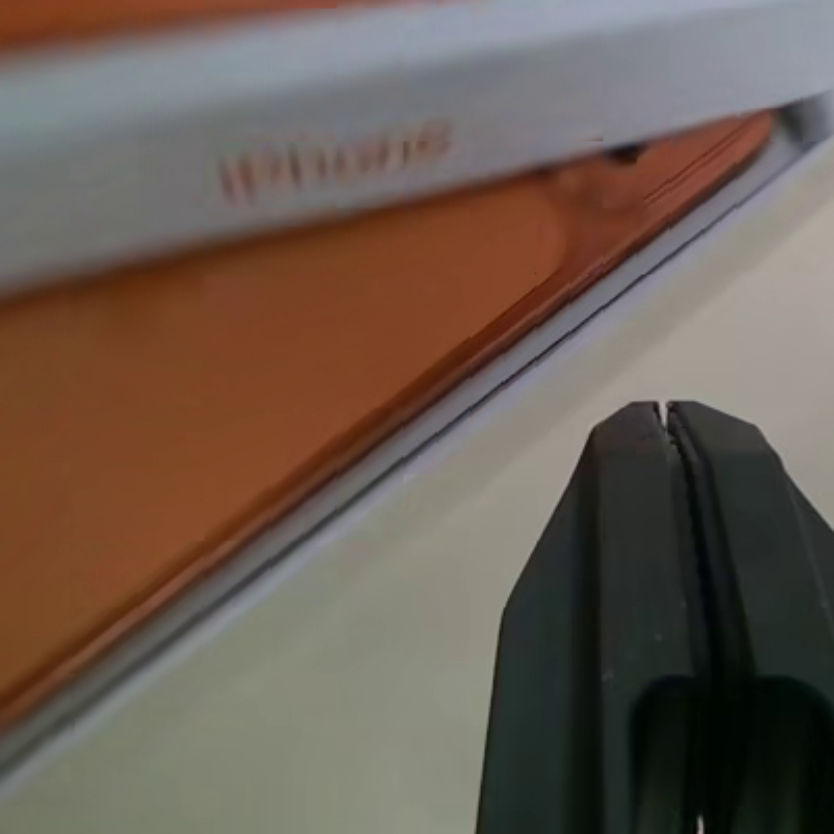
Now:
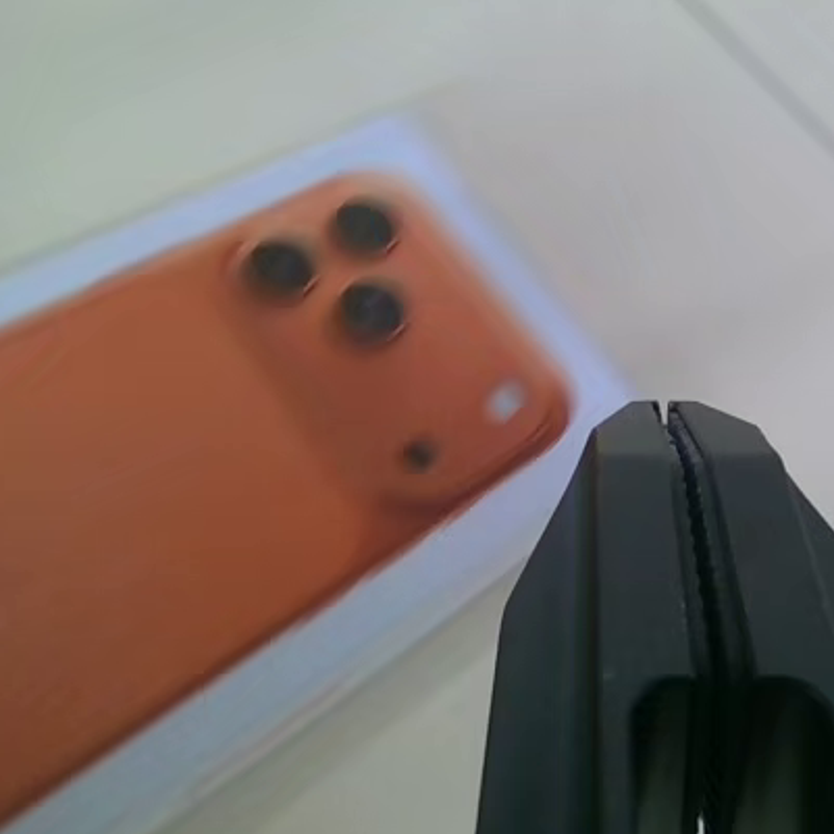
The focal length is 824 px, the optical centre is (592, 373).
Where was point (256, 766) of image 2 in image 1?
[437, 473]
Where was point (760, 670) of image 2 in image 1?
on the gripper
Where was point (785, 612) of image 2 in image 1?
on the gripper
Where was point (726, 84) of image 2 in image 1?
out of view
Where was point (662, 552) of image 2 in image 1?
on the gripper
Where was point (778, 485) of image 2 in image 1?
on the gripper
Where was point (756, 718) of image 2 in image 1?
on the gripper
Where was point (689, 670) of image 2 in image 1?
on the gripper
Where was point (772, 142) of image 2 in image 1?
out of view
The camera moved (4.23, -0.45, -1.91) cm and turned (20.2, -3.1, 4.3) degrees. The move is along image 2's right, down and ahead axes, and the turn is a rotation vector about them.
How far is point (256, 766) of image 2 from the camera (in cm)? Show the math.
In image 1: (437, 473)
Lens distortion: small
With the camera's turn undone = (437, 473) rotated by (-20.2, 3.1, -4.3) degrees = (488, 804)
Disparity in x = 488 - 256 = 232 px
Pixels from centre = 488 - 592 = -104 px
Depth = (focal length · move right - pixels from centre · move ahead) / disparity = (824 · 4.23 - (-104) · (-1.91)) / 232 = (3485.52 - 198.64) / 232 = 3286.88 / 232 = 14.2 cm
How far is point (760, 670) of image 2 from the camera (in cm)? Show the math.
In image 1: it moves with the camera, so can't triangulate
Depth by eye ≈ 5.8 cm
